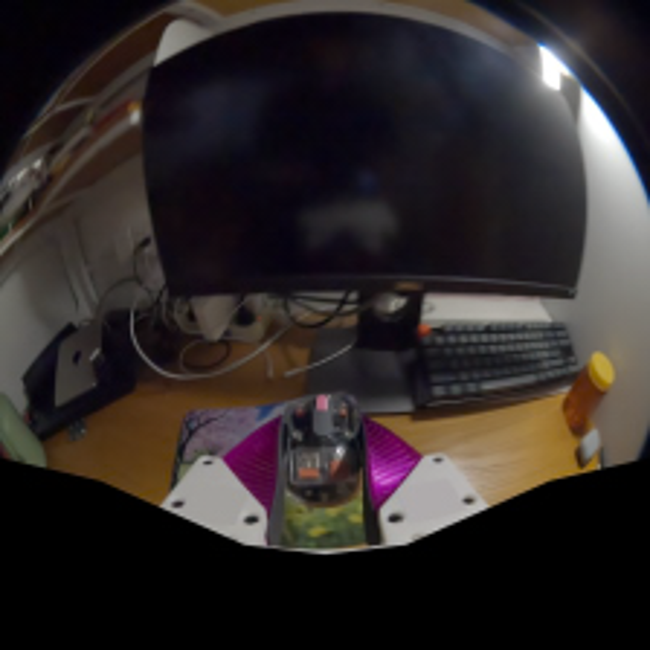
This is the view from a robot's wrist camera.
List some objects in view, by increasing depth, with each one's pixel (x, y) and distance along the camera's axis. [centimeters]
1. black keyboard: [457, 364]; 31.9 cm
2. small white object: [213, 317]; 41.9 cm
3. small white object: [439, 309]; 43.3 cm

